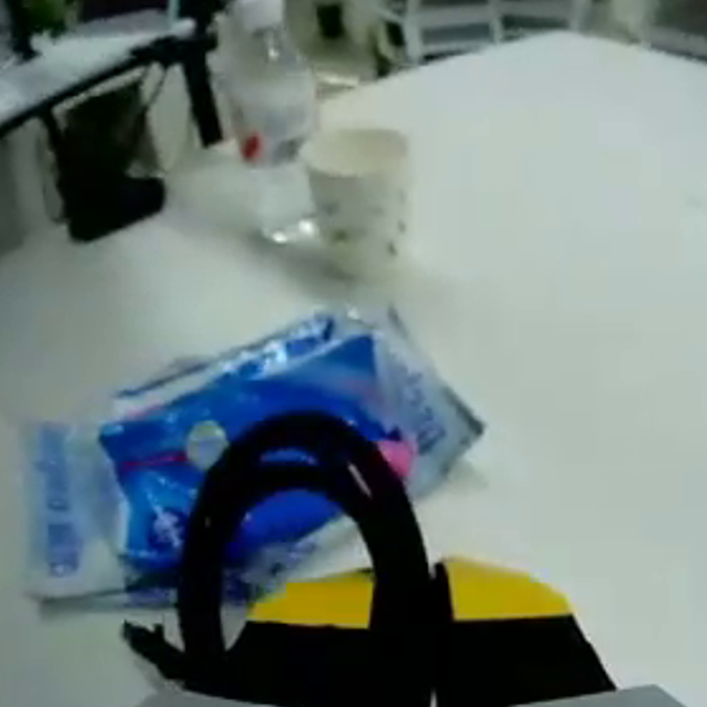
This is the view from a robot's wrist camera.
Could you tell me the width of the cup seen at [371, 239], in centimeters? Around 5.3 centimeters across.
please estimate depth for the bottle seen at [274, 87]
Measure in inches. Estimated at 12.2 inches.
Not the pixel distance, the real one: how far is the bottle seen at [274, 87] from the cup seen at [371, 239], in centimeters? It comes to 11.7 centimeters.
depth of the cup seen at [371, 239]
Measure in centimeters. 31.7 centimeters from the camera.
